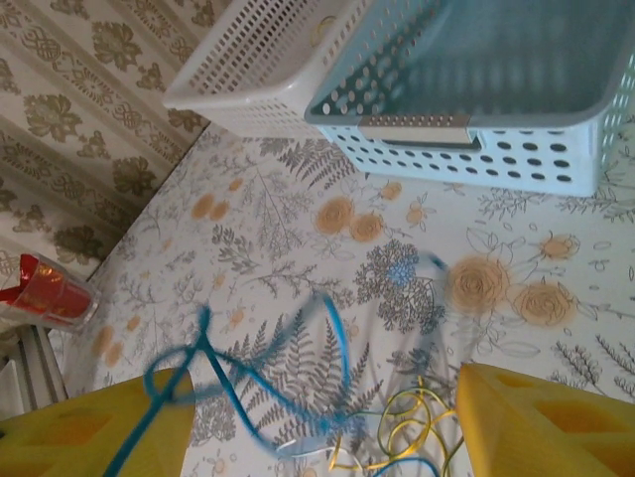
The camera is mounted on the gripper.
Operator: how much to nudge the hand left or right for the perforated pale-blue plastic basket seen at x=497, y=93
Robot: Right 150 mm
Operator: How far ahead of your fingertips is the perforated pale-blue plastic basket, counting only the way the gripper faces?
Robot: Approximately 274 mm
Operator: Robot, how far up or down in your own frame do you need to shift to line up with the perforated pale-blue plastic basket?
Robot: Up 45 mm
